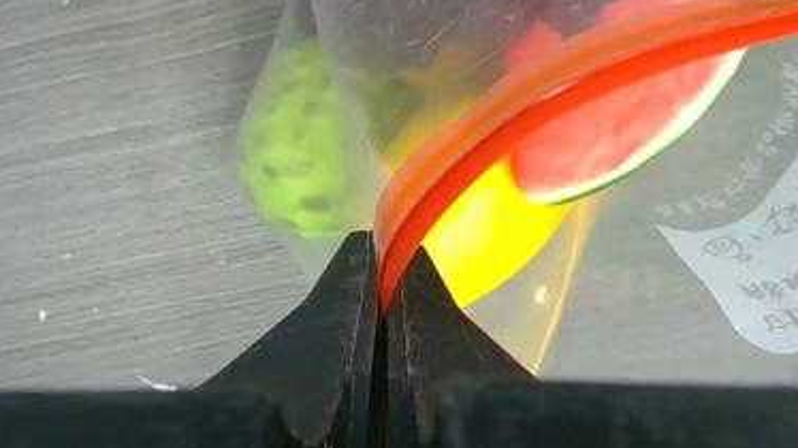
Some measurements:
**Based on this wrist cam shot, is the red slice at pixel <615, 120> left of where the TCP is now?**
no

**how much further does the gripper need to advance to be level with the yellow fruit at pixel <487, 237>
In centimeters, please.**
~7.2 centimeters

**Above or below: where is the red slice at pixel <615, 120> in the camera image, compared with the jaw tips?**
above

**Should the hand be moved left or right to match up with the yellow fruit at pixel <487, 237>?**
right

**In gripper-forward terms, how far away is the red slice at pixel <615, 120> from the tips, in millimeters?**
~84 millimeters

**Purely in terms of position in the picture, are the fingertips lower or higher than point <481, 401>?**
higher

